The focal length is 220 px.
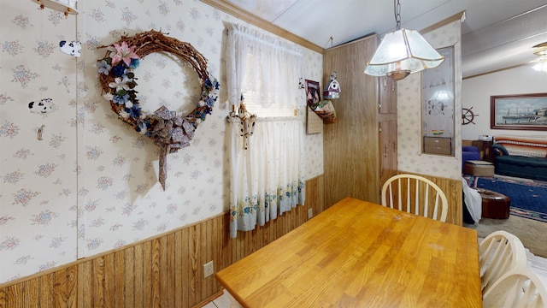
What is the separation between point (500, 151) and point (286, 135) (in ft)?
20.7

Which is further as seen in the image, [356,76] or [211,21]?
[356,76]

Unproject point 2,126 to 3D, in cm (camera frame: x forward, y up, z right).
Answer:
(97, 12, -122)

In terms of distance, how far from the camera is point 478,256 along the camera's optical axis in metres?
1.10

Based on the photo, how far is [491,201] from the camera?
2938 mm

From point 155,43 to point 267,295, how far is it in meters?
1.51

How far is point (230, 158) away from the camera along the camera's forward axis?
182cm

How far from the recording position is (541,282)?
671mm

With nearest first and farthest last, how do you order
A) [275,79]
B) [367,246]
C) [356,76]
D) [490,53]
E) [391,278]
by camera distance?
[391,278]
[367,246]
[275,79]
[356,76]
[490,53]

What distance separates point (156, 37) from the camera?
132 centimetres

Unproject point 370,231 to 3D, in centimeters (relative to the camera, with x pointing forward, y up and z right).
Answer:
(138, -49, 62)

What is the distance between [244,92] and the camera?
76.5 inches

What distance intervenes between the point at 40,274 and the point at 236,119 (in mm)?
1434

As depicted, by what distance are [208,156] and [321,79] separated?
75.3 inches

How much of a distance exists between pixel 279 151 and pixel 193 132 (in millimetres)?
977

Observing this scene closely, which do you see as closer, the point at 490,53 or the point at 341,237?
the point at 341,237

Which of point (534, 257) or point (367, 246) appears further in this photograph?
point (534, 257)

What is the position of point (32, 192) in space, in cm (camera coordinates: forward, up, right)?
(105, -18, -117)

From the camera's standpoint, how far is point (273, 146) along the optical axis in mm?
2176

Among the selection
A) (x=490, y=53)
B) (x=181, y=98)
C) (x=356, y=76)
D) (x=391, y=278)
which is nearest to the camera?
(x=391, y=278)

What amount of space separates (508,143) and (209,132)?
7.60 meters

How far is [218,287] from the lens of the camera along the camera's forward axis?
5.98ft

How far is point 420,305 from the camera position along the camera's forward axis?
819 mm
